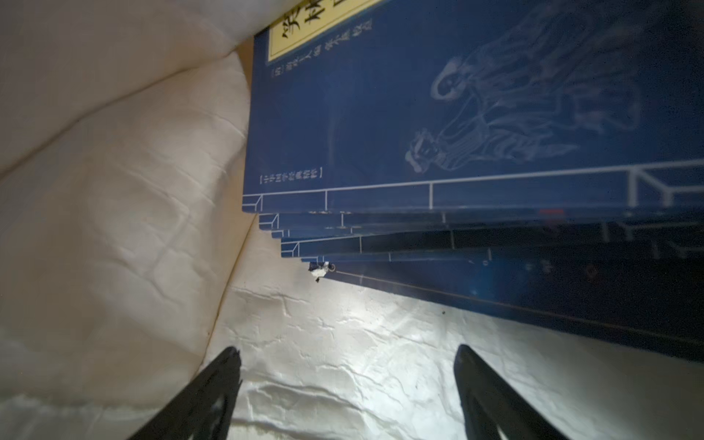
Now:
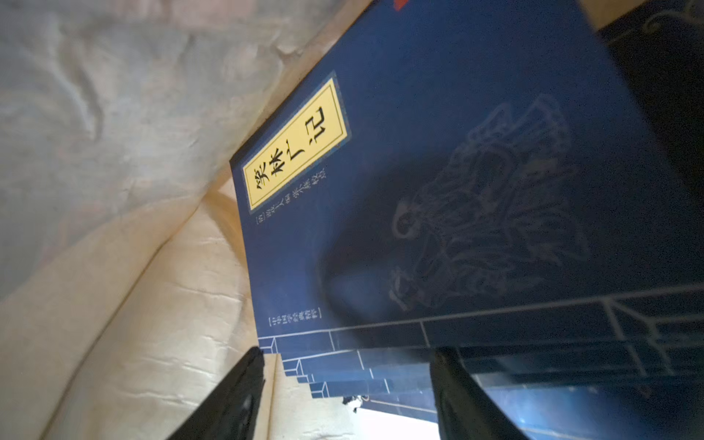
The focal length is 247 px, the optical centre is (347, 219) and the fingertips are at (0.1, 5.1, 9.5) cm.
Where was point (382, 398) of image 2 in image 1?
[349, 267]
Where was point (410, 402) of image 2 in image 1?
[375, 272]
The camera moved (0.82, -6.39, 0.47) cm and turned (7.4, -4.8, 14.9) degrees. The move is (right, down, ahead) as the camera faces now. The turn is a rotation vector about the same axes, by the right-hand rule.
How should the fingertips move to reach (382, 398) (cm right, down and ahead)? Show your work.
In image 1: (349, 267)
Lens distortion: small, but non-square pixels can throw off triangulation
Depth by eye: about 16.8 cm
Right of the camera: about 2.4 cm
Down from the camera: about 11.4 cm
Offset = (right, down, depth) - fingertips = (2.4, 11.4, 16.8) - (0.1, 5.1, 9.5) = (2.3, 6.3, 7.3) cm
Between the fingers? no
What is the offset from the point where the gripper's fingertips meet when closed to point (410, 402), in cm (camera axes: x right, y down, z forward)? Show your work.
In image 1: (375, 272)
Lens distortion: small
Without the rotation = (375, 272) rotated by (-7.4, 4.8, -14.9) degrees = (415, 295)
Parallax in y = 295 - 402 = -107 px
Pixels from centre = 295 - 219 = 76 px
Depth = (focal length * move down - pixels from centre * move ahead) / parallax = (247 * (-6.39) - 76 * 0.47) / (-107) = (-1578.33 - 35.72) / (-107) = -1614.05 / (-107) = 15.1 cm
Right of the camera: about 3.8 cm
Down from the camera: about 10.5 cm
Offset = (right, down, depth) - fingertips = (3.8, 10.5, 15.1) - (0.1, 5.1, 9.5) = (3.7, 5.4, 5.6) cm
Between the fingers? no
